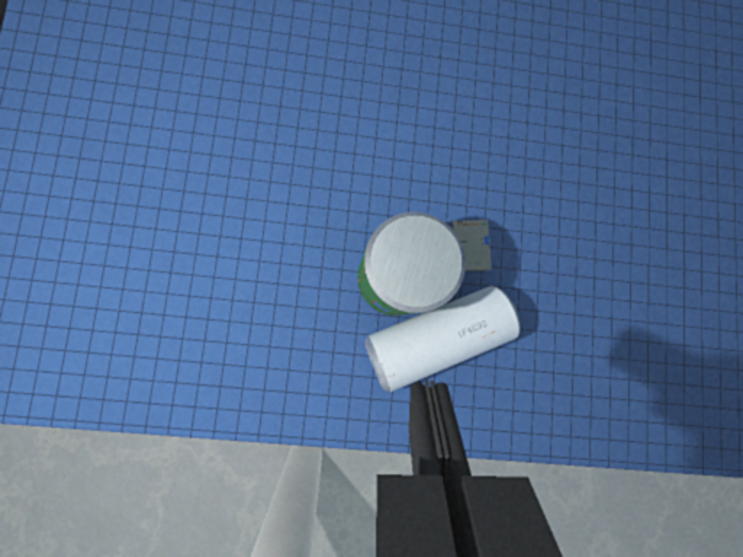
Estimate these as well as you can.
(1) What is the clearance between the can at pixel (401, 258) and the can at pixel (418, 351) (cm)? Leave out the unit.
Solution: 0.4
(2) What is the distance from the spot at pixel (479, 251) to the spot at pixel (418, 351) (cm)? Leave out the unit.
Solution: 12.9
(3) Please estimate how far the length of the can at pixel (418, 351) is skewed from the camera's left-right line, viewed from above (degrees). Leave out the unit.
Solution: 22
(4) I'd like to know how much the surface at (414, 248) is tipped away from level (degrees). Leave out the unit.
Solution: 0
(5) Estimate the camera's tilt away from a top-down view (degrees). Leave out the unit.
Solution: 8
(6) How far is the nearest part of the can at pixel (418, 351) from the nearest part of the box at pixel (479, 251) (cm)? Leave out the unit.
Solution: 2.2
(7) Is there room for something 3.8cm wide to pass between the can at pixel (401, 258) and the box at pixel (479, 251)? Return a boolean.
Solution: false
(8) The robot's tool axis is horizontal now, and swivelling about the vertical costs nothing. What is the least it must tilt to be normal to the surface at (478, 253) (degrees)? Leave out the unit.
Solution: 90
